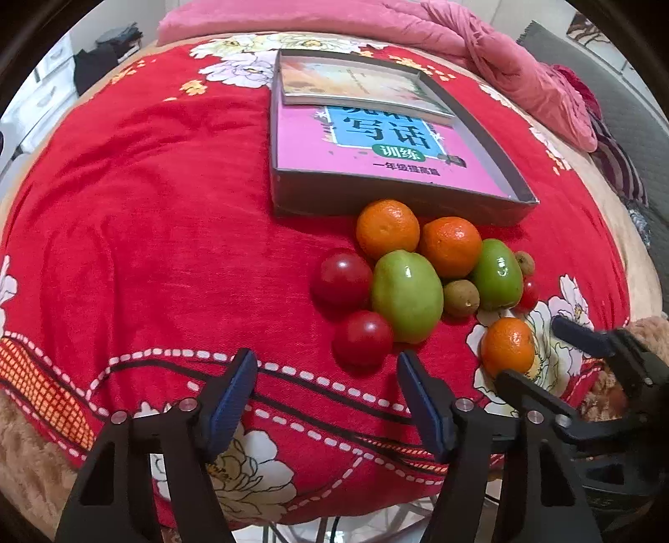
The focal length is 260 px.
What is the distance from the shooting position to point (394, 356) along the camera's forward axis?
13.6 cm

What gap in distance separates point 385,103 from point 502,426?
0.29 m

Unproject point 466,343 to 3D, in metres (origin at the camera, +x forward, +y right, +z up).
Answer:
(0.145, 0.087, -0.037)

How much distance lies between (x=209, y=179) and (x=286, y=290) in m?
0.10

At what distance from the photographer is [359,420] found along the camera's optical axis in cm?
12.1

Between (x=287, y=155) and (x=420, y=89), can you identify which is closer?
(x=287, y=155)

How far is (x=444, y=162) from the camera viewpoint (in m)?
0.21

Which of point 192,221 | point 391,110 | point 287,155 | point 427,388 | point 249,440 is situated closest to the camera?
point 427,388

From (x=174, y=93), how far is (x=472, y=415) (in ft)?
1.21

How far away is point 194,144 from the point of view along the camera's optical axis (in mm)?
181

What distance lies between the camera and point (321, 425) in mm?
116

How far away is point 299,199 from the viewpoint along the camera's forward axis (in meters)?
0.14

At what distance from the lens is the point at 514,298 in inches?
5.55

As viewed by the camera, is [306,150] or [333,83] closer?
[306,150]

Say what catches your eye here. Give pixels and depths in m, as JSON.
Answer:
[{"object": "red flowered blanket", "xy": [167, 234], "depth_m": 0.135}, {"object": "red tomato", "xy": [362, 338], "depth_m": 0.120}, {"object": "shallow grey box", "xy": [376, 196], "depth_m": 0.148}]

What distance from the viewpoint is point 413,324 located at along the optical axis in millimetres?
125

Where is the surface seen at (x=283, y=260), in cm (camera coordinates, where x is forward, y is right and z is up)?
(14.2, -2.6, 1.4)

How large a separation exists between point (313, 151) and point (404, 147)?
0.09 metres
